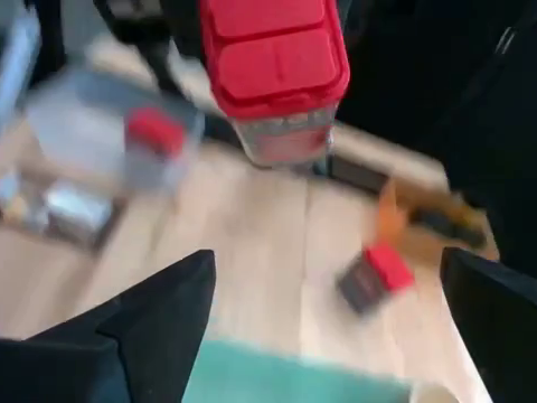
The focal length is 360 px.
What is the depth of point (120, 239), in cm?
41.5
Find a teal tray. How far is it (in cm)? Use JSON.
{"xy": [241, 375], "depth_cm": 34.4}
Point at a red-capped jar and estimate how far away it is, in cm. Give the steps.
Position in the image: (279, 65)
Endpoints: (211, 85), (348, 72)
Apparent span = √((348 - 211)² + (85 - 72)²) = 138 px
Real span ≈ 4.4 cm
Depth = focal length × real span / apparent span = 360 × 4.4 / 138 = 11.5 cm
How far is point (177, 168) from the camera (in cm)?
45.5
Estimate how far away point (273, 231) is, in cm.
51.0
